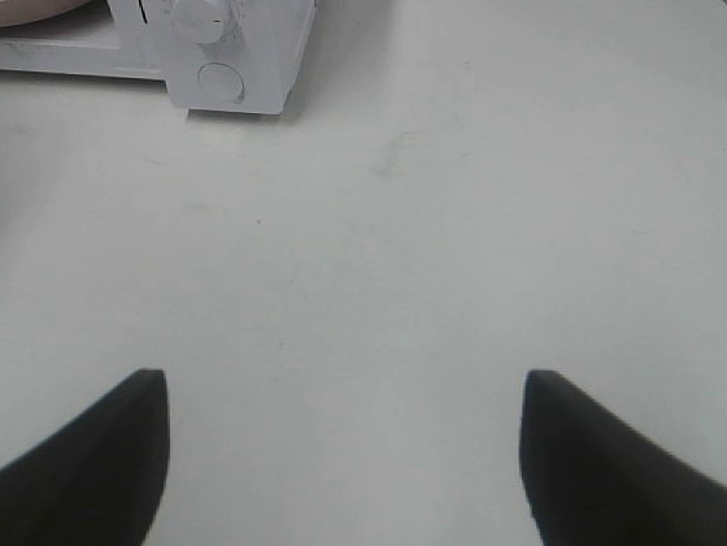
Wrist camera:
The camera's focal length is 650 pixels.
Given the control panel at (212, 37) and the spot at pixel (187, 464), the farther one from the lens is the control panel at (212, 37).
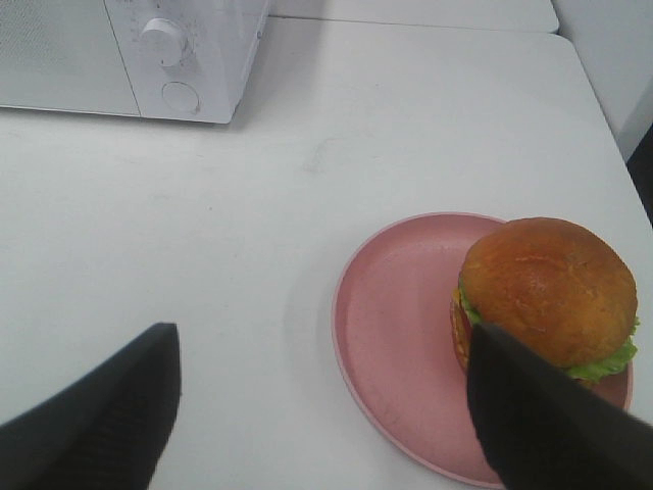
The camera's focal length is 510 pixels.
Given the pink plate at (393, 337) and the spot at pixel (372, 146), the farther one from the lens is the spot at pixel (372, 146).
